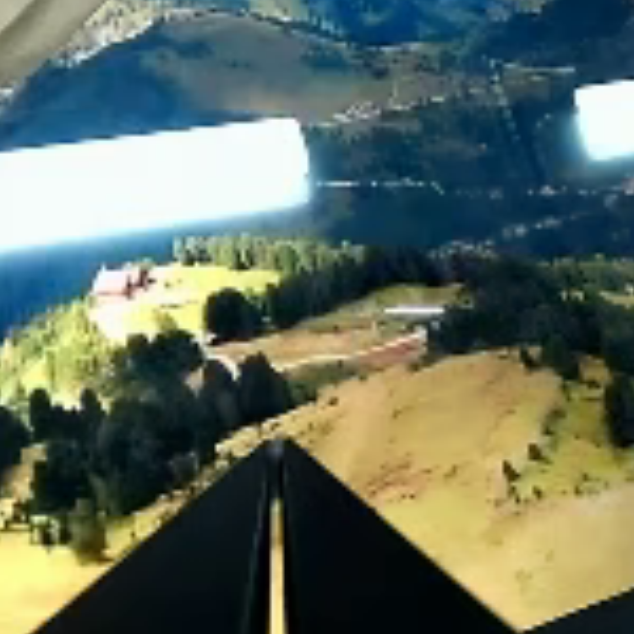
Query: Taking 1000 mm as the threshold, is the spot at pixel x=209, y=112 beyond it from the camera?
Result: No.
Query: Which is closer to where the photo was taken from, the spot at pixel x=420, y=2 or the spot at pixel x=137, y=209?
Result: The spot at pixel x=137, y=209.
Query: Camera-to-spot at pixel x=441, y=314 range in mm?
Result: 563 mm.
